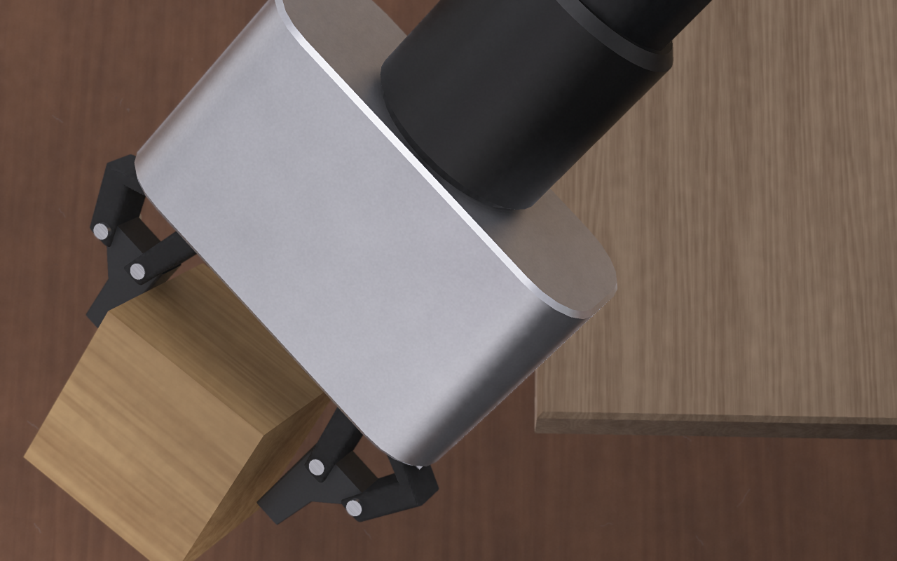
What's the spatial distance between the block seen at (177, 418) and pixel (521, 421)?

Best guess: 96 centimeters.

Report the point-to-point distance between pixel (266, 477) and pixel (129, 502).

~4 centimeters

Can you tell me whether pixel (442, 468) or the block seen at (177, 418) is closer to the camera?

Going with the block seen at (177, 418).

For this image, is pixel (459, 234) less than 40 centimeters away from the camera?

no

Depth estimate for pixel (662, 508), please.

145 centimeters, roughly.

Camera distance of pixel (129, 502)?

About 54 centimeters.

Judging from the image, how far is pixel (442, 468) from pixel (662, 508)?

~16 centimeters

